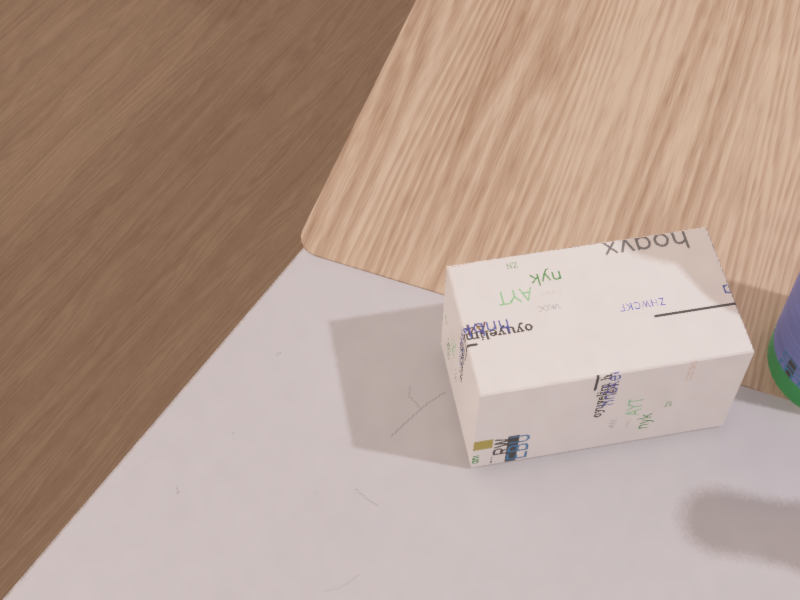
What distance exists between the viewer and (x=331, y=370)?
724 millimetres

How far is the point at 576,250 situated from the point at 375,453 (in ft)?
0.47

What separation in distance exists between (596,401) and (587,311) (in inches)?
1.69

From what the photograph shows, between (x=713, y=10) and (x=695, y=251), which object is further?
(x=713, y=10)

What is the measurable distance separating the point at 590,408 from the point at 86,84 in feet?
5.14

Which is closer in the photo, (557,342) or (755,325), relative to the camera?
(557,342)

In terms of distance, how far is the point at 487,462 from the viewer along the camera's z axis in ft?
2.26

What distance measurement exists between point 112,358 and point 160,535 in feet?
3.85

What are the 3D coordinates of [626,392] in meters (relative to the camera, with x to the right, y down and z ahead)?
(0.107, 0.044, 0.655)

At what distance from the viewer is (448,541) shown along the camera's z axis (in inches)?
26.44

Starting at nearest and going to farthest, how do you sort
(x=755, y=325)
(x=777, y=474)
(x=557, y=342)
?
(x=557, y=342), (x=777, y=474), (x=755, y=325)

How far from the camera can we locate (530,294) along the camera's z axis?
66.1 centimetres

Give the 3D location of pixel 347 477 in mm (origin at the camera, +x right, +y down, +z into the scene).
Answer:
(-26, 88, 690)

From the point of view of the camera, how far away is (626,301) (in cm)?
65.9

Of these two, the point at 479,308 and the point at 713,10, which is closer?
the point at 479,308

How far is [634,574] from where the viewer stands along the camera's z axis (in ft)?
2.18

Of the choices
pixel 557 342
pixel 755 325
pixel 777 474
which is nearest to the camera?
pixel 557 342

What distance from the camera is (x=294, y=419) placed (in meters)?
0.71

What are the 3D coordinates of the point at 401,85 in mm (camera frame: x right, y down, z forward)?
(1, -129, 831)

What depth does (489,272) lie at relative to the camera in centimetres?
66.8

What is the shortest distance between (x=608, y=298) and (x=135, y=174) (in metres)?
1.42

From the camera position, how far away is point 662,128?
2.674ft

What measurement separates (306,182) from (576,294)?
4.417 ft
